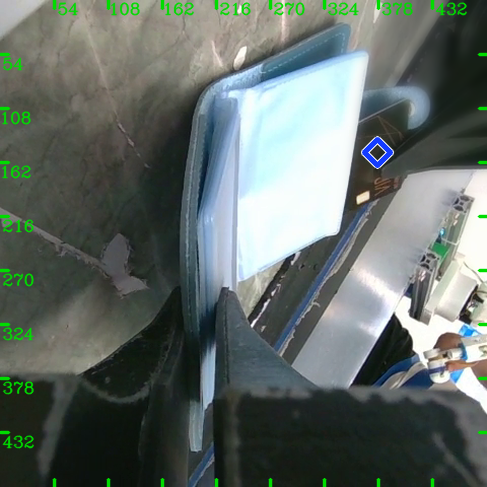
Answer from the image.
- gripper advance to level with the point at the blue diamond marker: 4.4 inches.
